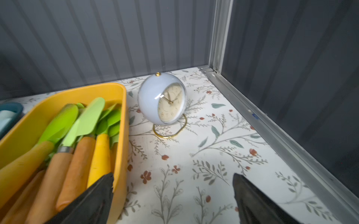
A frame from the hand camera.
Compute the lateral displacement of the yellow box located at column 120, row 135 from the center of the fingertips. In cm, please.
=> About 7.1 centimetres to the left, I think.
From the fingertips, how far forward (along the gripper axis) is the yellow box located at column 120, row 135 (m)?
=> Around 0.071 metres forward.
